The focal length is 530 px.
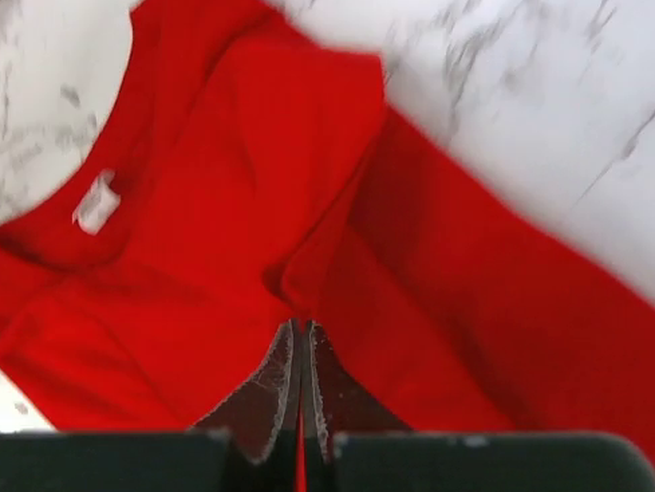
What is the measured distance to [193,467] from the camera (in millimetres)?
32

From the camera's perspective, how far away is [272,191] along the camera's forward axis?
0.22 metres

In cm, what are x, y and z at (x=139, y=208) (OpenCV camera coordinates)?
(-9.1, -1.8, 25.2)

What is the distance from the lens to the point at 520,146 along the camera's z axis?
0.703ft

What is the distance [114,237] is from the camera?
0.27 m

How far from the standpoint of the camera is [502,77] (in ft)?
0.71

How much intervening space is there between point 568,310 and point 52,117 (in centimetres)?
27.7

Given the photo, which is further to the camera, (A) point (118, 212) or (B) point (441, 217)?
(A) point (118, 212)

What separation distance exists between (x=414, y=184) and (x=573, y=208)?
0.06m

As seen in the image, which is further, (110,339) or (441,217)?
(110,339)

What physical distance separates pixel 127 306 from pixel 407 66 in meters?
0.17

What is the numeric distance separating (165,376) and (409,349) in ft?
0.40

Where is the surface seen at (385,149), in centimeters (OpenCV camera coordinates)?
(2.4, -4.1, 22.5)

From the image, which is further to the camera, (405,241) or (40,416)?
(40,416)

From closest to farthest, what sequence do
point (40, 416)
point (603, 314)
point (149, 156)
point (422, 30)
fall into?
point (603, 314) → point (422, 30) → point (149, 156) → point (40, 416)

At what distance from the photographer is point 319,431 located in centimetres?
7.7

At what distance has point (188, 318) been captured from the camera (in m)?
0.25

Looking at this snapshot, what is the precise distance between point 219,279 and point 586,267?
153 mm

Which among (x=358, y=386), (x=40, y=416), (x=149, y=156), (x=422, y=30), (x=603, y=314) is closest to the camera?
(x=358, y=386)

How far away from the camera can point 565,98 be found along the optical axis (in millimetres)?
209

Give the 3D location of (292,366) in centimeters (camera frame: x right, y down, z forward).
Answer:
(-0.7, 2.5, 10.9)

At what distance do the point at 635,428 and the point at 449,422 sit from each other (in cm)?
6.8

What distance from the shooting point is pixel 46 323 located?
273 mm
